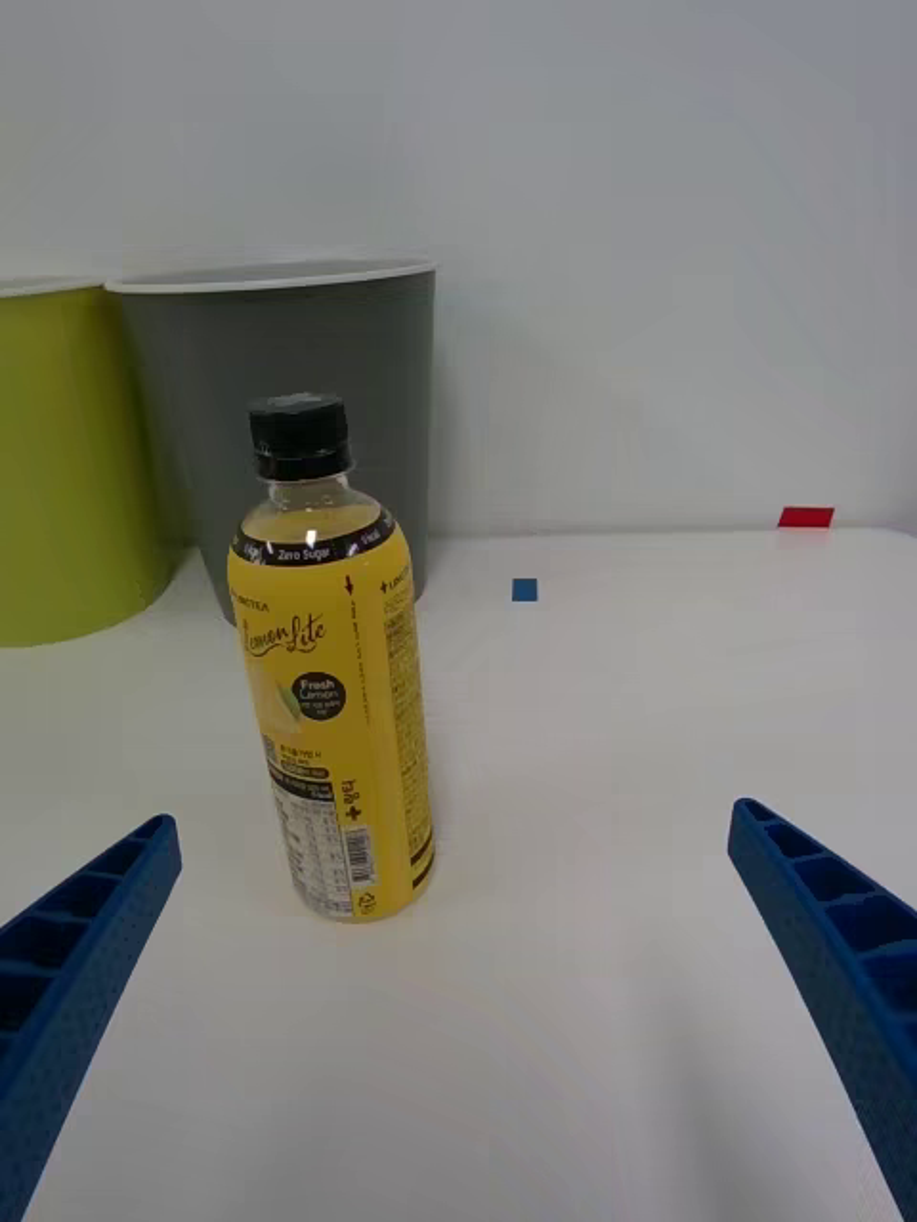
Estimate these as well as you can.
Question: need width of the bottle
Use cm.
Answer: approx. 5.9 cm

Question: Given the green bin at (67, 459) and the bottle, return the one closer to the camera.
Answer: the bottle

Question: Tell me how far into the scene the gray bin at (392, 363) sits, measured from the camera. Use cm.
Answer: approx. 44.5 cm

